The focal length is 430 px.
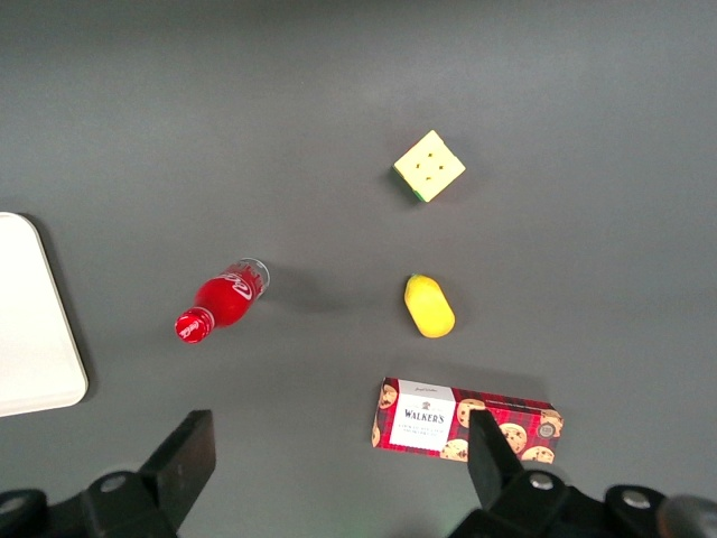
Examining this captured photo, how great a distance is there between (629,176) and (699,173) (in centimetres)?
8.7

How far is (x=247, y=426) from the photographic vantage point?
60.0 cm

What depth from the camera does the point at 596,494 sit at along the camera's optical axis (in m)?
0.63

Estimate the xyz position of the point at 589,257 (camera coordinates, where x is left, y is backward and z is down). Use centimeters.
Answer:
(-28.9, -54.9, -1.6)

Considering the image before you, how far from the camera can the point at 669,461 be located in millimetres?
614

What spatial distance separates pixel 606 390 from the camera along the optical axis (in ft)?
1.94

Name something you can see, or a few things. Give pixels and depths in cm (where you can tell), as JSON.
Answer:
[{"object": "cookie box", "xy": [465, 419]}, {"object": "lemon", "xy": [428, 306], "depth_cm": 51.3}]

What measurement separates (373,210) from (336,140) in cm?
9.4

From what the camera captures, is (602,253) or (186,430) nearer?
(186,430)

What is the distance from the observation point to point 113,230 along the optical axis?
21.28 inches

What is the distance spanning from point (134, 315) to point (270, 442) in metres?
0.25

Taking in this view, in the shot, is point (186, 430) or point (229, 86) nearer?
point (186, 430)

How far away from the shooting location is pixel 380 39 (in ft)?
1.62

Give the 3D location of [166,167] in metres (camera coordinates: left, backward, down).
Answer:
(0.241, -0.524, -0.125)

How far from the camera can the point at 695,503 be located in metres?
0.10

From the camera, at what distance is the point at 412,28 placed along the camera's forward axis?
0.49 meters

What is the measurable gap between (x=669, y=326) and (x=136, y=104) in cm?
73.3

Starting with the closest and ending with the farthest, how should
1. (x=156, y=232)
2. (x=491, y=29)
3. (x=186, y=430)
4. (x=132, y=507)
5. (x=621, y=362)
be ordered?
(x=132, y=507) → (x=186, y=430) → (x=491, y=29) → (x=156, y=232) → (x=621, y=362)
